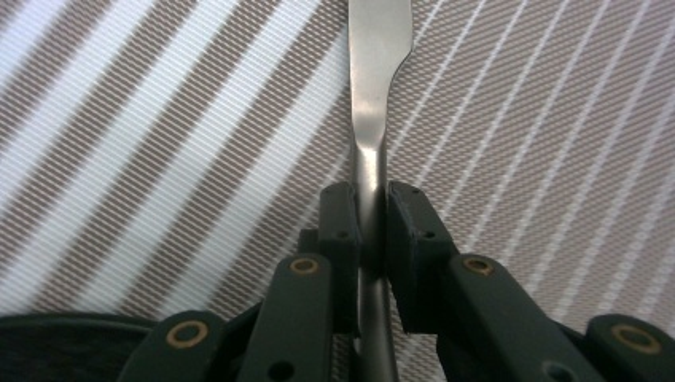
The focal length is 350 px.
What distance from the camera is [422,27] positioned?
0.117 metres

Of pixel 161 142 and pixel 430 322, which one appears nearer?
pixel 430 322

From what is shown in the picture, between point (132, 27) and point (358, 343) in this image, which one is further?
point (132, 27)

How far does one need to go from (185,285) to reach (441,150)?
0.093 m

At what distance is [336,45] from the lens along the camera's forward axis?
115mm

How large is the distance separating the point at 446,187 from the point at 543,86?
0.050 m

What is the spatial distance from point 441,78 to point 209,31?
3.09 inches

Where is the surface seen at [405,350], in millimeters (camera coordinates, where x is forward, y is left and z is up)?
(91, -18, -42)

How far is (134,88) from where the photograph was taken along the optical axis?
0.111 m

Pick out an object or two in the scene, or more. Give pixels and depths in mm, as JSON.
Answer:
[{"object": "silver table knife", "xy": [374, 96], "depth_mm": 91}, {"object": "brown-and-white striped placemat", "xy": [159, 120], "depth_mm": 110}]

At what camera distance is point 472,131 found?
116 mm

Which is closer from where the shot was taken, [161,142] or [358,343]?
[358,343]

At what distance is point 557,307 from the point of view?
114 millimetres

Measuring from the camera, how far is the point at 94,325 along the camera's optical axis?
0.084 m

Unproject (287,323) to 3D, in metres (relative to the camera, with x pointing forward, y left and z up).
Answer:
(0.055, 0.008, -0.021)

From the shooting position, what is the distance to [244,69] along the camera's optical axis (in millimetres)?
112

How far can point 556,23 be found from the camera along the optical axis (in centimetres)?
12.0

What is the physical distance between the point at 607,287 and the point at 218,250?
0.423ft
